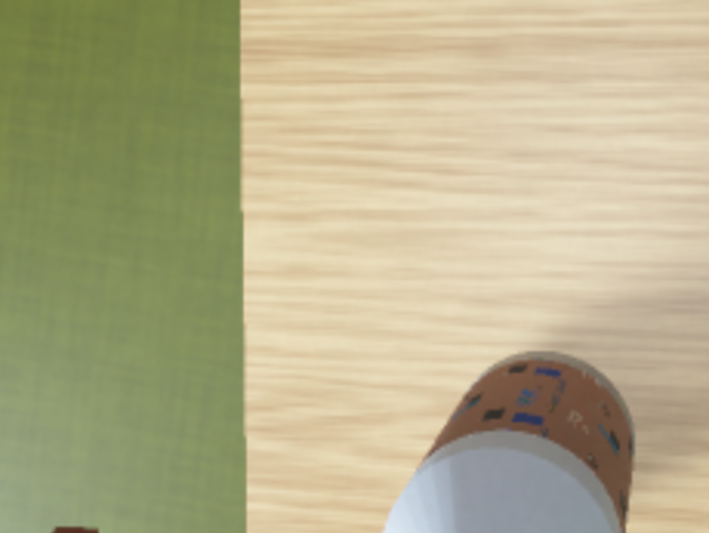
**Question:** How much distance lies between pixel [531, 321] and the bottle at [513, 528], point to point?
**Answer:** 15.4 centimeters

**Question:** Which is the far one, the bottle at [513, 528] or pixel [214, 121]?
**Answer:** Pixel [214, 121]

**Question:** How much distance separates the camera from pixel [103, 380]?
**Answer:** 55.2 centimeters

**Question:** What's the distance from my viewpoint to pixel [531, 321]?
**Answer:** 50.5 centimeters

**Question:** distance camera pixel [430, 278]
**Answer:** 51.2 centimeters

